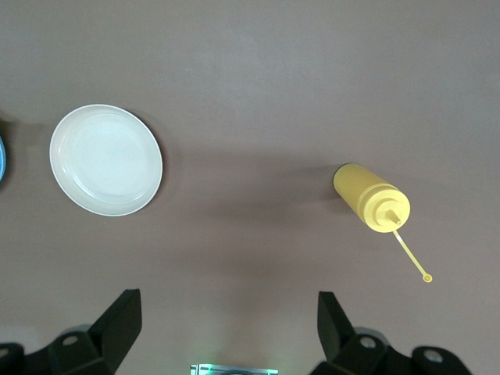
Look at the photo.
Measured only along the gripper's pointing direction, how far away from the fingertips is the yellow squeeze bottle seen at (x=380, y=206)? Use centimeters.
22.2 centimeters

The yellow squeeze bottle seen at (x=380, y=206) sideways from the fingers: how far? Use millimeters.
177 millimeters to the right

